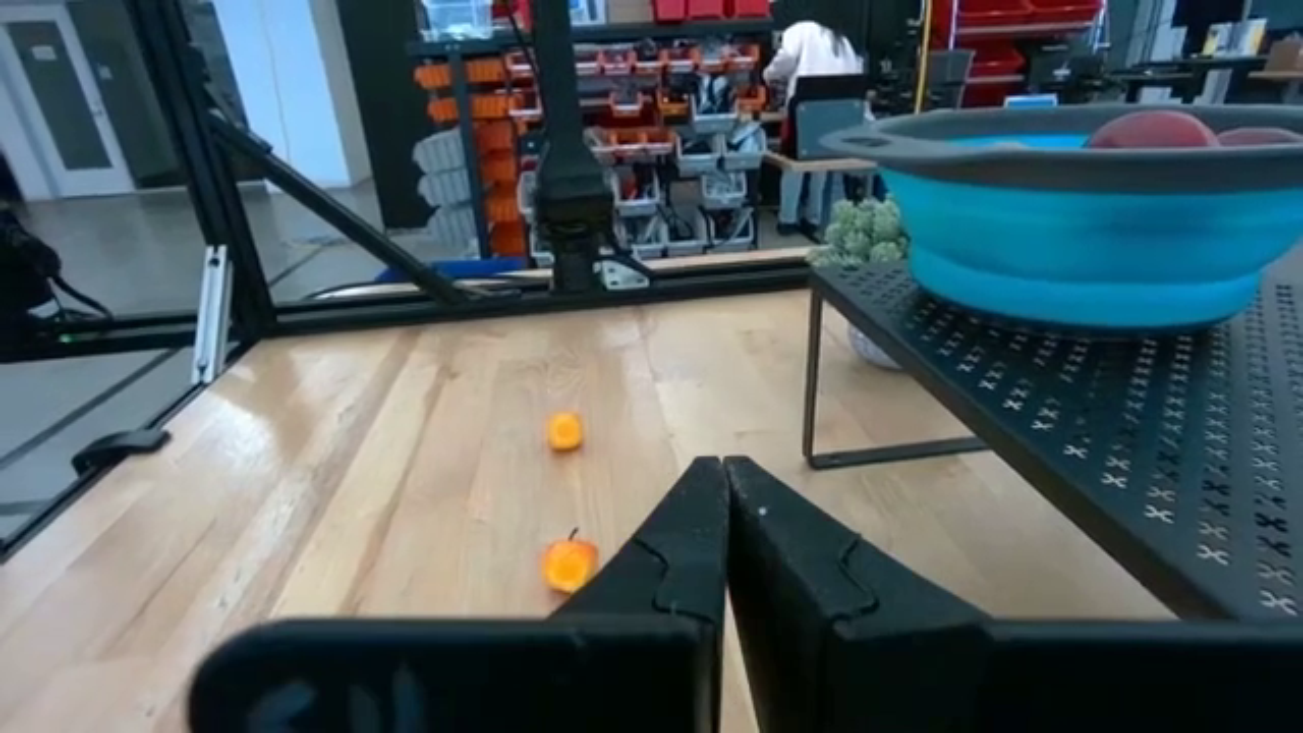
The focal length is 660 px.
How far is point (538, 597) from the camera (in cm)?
35.3
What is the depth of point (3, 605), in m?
0.368
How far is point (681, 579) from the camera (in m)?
0.065
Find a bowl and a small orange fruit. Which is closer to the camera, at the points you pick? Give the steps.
Bowl: pixel (1069, 235), depth ≈ 24.4 cm
Small orange fruit: pixel (573, 552), depth ≈ 34.9 cm
Comparison: 24.4 < 34.9
Answer: bowl
